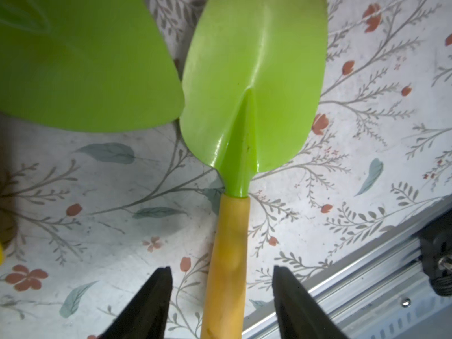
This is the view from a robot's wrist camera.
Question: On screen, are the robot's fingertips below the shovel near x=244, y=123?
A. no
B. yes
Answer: B.

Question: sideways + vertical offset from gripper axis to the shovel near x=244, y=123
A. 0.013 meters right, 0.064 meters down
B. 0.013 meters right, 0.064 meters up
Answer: B.

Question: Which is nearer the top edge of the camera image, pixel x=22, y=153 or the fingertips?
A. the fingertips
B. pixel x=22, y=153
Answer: B.

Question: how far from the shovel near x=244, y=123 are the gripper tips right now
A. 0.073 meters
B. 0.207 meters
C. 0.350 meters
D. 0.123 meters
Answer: A.

